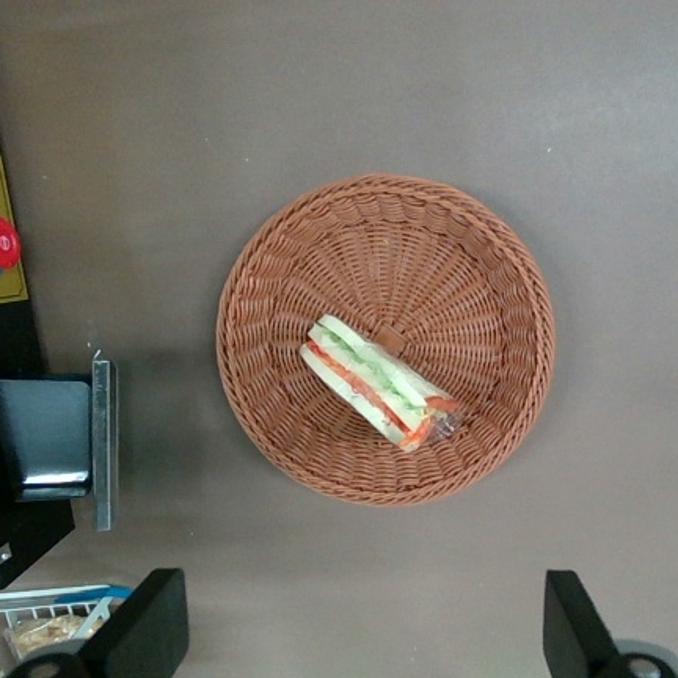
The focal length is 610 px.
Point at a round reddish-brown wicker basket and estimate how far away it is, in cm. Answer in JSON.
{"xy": [408, 259], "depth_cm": 54.6}
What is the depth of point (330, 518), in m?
0.632
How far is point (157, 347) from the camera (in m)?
0.584
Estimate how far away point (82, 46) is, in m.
0.516
